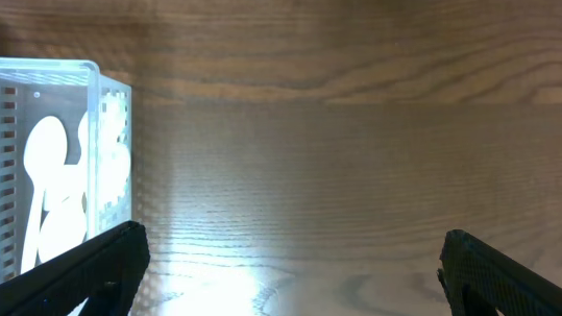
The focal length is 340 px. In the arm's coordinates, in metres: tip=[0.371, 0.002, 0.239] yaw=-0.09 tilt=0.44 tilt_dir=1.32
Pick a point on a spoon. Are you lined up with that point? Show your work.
Spoon: at (46, 149)
Going straight down, the gripper lands at: (275, 164)
Gap right in the picture ≈ -0.222 m
Gap up in the picture ≈ 0.013 m
Picture right, in the arm's axes = (cos(yaw), sin(yaw)) = (cos(-0.09), sin(-0.09)) = (0.996, -0.090)
Picture up, in the arm's axes = (-sin(yaw), cos(yaw)) = (0.090, 0.996)
Move = gap right · picture right + gap up · picture up = -0.222 · (0.996, -0.090) + 0.013 · (0.090, 0.996) = (-0.220, 0.033) m
New position = tip + move = (0.371, 0.002) + (-0.220, 0.033) = (0.151, 0.035) m
Length of the move = √((-0.220)² + 0.033²) = 0.222 m
Lined up (within 0.02 m)? 0.222 ≥ 0.02, so no
